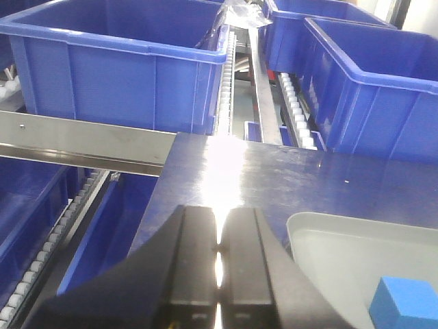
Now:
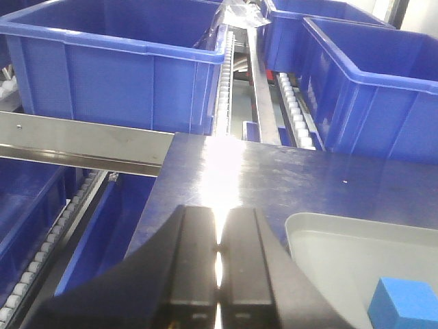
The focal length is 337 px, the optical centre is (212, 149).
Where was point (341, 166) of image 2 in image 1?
[343, 166]
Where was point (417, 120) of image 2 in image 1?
[418, 121]
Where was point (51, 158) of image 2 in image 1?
[53, 158]
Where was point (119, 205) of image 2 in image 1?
[121, 205]
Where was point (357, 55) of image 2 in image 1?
[359, 56]
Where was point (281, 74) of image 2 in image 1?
[283, 74]
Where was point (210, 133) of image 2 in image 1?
[212, 133]
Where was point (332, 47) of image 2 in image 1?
[333, 47]
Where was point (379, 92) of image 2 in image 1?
[380, 92]
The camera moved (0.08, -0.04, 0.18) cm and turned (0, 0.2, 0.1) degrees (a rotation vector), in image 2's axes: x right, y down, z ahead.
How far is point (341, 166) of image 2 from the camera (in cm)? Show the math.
Same point in image 1: (343, 166)
Lens distortion: small
Corrected for the turn = (343, 166) rotated by (0, -0.2, -0.1) degrees = (342, 166)
Disparity in x = 342 − 341 = 1 px, too small to triangulate
Estimated depth ≈ 53.3 cm
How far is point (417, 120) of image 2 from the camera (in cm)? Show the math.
Same point in image 1: (418, 121)
Lens distortion: small
Corrected for the turn = (418, 121) rotated by (0, -0.2, -0.1) degrees = (416, 121)
Disparity in x = 416 − 417 = -1 px, too small to triangulate
Estimated depth ≈ 53.2 cm
